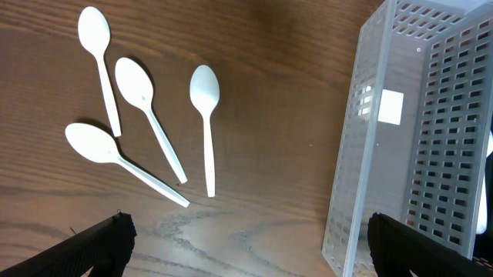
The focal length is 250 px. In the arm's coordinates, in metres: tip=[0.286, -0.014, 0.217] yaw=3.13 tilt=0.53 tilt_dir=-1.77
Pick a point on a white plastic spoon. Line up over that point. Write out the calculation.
White plastic spoon: at (134, 83)
Going straight down, the gripper lands at: (227, 176)
Offset right in the image: about -0.117 m
Offset up in the image: about 0.116 m
Image right, in the arm's axes = (cos(yaw), sin(yaw)) = (cos(3.13), sin(3.13)) = (-1.000, 0.012)
Image up, in the arm's axes = (-sin(yaw), cos(yaw)) = (-0.012, -1.000)
Move = offset right * image right + offset up * image up = -0.117 * (-1.000, 0.012) + 0.116 * (-0.012, -1.000) = (0.116, -0.117) m
Goal = tip + move = (0.286, -0.014) + (0.116, -0.117) = (0.402, -0.131) m
Distance to move = sqrt(0.116^2 + (-0.117)^2) = 0.165 m
Lined up before the move (within 0.02 m)? 0.165 >= 0.02, so no
